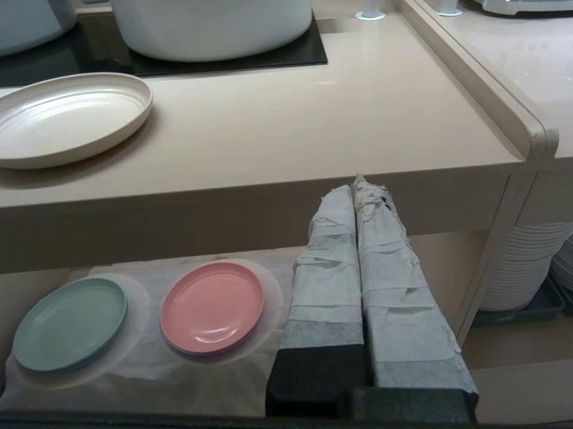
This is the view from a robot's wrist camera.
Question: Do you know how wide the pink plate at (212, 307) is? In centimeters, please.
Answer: About 19.2 cm

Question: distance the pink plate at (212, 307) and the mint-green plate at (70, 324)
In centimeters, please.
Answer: About 27.0 cm

